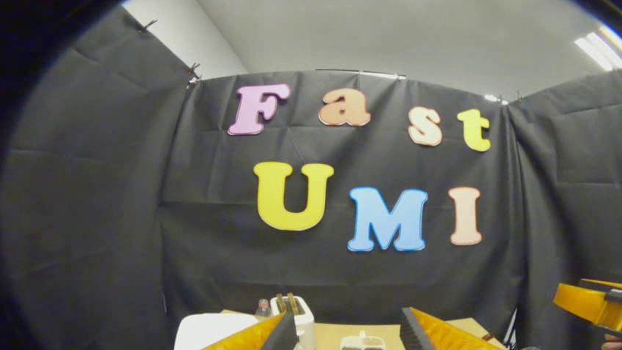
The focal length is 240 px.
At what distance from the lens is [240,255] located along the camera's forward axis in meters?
1.012

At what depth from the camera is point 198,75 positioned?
1.406m

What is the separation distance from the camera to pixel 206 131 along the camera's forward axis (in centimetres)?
120.9

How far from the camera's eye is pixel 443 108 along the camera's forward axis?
100.0 cm

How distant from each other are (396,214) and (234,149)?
0.875m

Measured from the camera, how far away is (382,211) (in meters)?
0.985

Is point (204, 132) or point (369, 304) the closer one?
point (369, 304)

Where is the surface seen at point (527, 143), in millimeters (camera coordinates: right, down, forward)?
(986, -232, 736)

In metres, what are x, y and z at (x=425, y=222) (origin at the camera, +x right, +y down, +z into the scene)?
(0.504, 0.226, 0.921)

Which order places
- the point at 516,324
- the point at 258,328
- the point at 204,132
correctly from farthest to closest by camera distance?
the point at 204,132 → the point at 516,324 → the point at 258,328

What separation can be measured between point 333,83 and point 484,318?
1.544 metres

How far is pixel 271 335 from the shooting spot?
98mm

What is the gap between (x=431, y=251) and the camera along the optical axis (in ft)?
2.898

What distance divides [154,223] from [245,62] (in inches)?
119.23

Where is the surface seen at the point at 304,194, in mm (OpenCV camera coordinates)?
(-29, 100, 1072)

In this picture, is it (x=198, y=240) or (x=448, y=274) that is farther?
(x=198, y=240)

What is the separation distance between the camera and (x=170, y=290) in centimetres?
95.9

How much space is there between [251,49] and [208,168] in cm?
256.4

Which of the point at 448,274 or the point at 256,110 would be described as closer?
the point at 448,274

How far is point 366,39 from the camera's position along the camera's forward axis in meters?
2.254

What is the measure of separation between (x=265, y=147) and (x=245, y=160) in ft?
0.408

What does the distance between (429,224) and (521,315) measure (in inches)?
27.47

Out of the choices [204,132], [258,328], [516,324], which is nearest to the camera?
[258,328]
